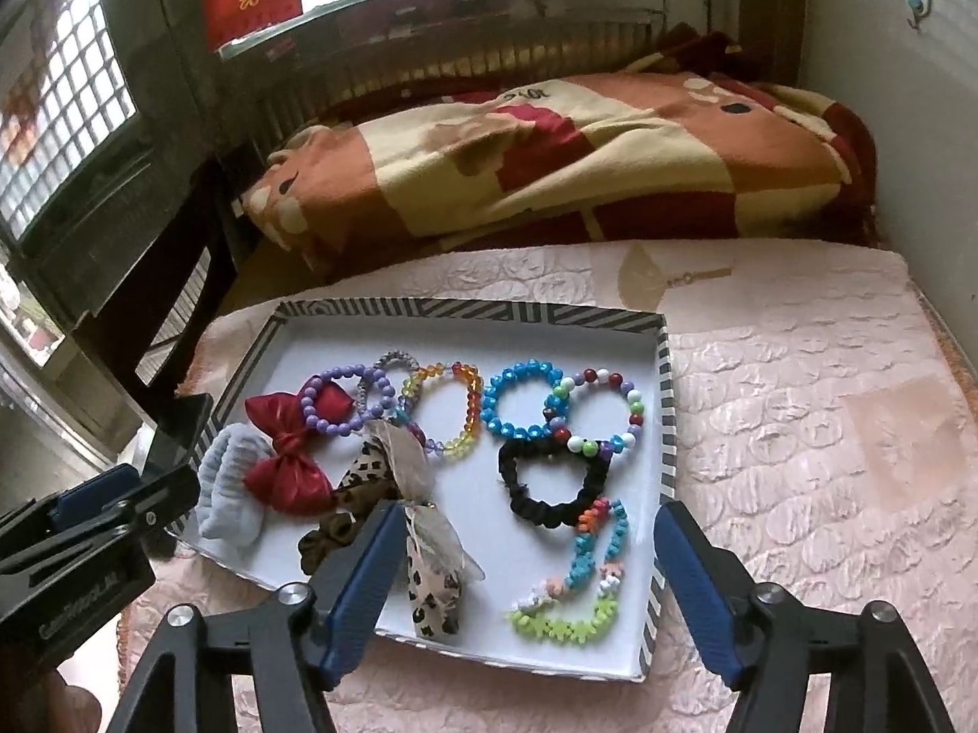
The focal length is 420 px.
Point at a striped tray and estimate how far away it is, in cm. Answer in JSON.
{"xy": [304, 337], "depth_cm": 34.2}
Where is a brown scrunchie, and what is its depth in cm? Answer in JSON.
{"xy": [369, 480], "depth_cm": 24.0}
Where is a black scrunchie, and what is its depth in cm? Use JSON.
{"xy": [544, 513], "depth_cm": 22.3}
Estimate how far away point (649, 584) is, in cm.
19.6
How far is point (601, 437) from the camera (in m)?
0.262
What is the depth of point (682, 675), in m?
0.177
